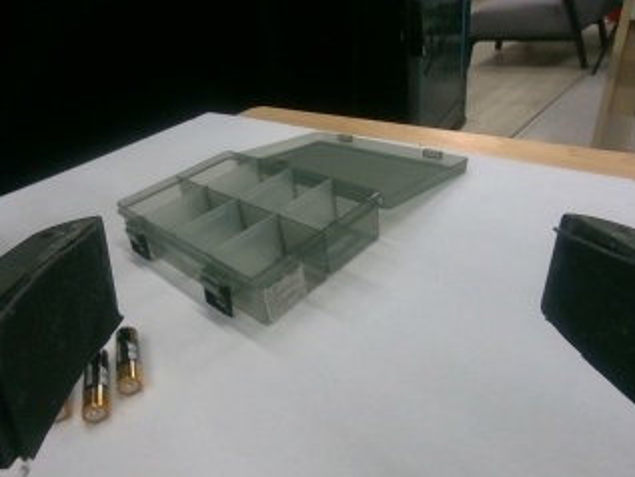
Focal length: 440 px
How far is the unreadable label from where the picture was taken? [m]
The camera is 0.280 m from the unreadable label.

